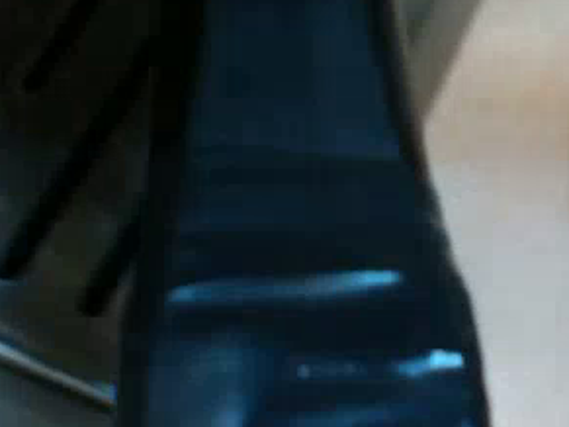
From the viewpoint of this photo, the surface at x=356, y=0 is 0.098 metres away.
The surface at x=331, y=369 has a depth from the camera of 0.078 metres.
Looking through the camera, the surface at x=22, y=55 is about 0.223 metres away.
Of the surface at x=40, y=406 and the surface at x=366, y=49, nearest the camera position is the surface at x=366, y=49.
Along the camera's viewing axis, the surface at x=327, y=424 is 0.076 metres out.
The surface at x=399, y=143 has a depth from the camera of 0.091 metres.
